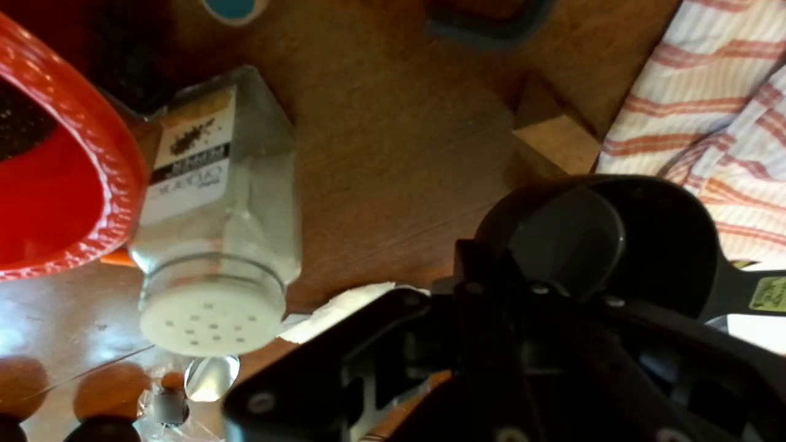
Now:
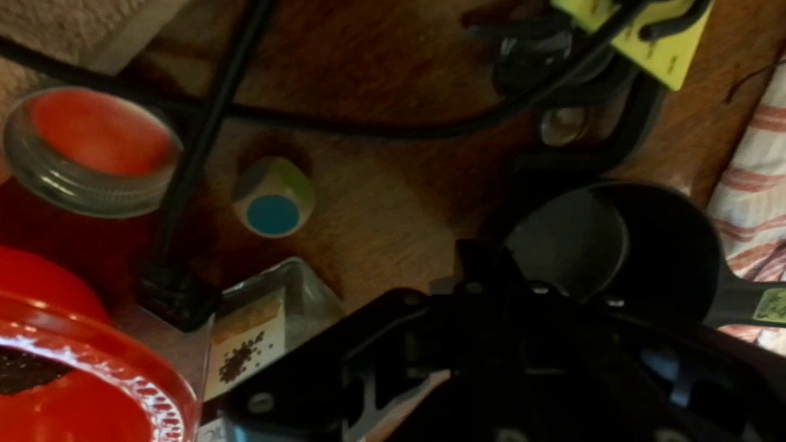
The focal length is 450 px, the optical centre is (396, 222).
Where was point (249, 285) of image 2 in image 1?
[201, 87]
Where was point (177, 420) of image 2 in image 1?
[125, 182]
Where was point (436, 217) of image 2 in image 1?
[390, 47]
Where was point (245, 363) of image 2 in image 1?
[195, 141]
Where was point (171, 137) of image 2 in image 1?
out of view
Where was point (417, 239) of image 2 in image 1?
[370, 68]
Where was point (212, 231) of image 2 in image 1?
[168, 20]
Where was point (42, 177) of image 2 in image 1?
out of view
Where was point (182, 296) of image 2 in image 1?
[135, 64]
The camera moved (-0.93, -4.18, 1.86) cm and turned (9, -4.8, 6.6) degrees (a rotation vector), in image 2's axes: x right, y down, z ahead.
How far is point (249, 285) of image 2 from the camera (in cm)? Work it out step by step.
In image 1: (201, 87)
Lens distortion: small
With the camera's turn undone = (201, 87) rotated by (-9, 4.8, -6.6) degrees = (240, 184)
Parallax in y = 184 - 285 = -101 px
Pixels from centre = 184 - 222 = -38 px
Depth = (focal length · move down - pixels from centre · move ahead) / parallax = (450 · (-4.18) - (-38) · 1.86) / (-101) = (-1881 - (-70.68)) / (-101) = -1810.32 / (-101) = 17.9 cm
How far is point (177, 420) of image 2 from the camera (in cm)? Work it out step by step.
In image 1: (125, 182)
Lens distortion: small
With the camera's turn undone = (125, 182) rotated by (-9, 4.8, -6.6) degrees = (174, 281)
Parallax in y = 281 - 420 = -139 px
Pixels from centre = 281 - 222 = 59 px
Depth = (focal length · move down - pixels from centre · move ahead) / parallax = (450 · (-4.18) - 59 · 1.86) / (-139) = (-1881 - 109.74) / (-139) = -1990.74 / (-139) = 14.3 cm
